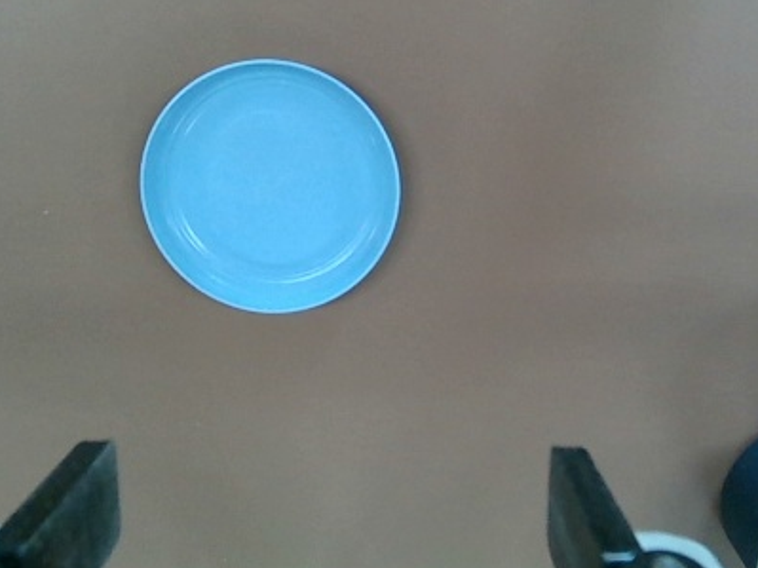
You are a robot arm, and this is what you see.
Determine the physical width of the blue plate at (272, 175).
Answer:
Around 0.202 m.
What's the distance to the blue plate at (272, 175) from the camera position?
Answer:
Around 0.585 m.
